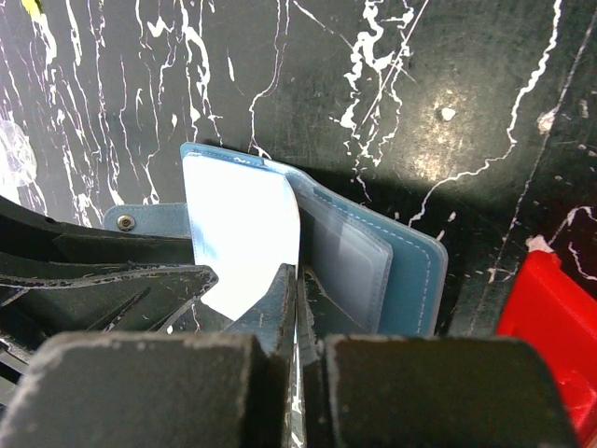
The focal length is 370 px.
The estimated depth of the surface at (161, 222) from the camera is 21.9 centimeters.
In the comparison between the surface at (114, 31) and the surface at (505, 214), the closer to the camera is the surface at (505, 214).
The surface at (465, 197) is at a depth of 11.8 centimeters.
